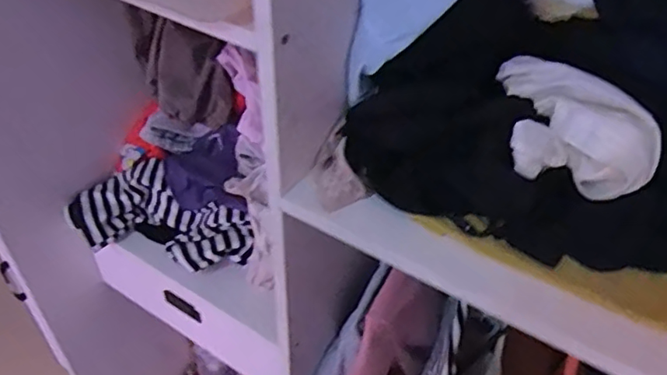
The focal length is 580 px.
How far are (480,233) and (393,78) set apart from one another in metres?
0.157

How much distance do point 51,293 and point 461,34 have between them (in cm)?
127.9

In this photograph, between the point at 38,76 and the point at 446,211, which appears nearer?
the point at 446,211

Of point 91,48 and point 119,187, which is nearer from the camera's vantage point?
point 91,48

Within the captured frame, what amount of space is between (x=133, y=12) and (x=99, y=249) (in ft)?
1.159

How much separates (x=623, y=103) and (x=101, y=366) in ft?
4.882

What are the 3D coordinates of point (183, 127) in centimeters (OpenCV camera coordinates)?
(-22.6, -8.9, 86.4)

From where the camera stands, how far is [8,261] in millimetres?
1347

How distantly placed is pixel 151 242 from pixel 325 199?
43.2 cm

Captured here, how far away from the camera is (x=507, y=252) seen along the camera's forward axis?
1.628ft

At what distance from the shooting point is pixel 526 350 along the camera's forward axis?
27.84 inches

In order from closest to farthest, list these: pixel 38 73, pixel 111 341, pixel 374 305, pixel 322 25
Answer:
1. pixel 322 25
2. pixel 38 73
3. pixel 374 305
4. pixel 111 341

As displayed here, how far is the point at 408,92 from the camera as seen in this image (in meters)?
0.515

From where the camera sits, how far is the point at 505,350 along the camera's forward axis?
722 mm

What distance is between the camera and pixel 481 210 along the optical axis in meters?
0.506

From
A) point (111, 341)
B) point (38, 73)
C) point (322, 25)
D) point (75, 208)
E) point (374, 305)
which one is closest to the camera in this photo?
point (322, 25)

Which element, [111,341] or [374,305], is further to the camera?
[111,341]

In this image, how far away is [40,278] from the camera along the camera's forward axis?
1.372 meters

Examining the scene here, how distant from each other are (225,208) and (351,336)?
0.250 metres

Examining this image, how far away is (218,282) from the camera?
93.4 cm

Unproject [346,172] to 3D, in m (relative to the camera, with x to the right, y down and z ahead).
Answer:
(0.012, -0.014, 0.534)

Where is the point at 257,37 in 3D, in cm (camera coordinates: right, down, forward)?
(-5.8, -11.5, 44.1)

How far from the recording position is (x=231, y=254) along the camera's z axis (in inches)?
31.78
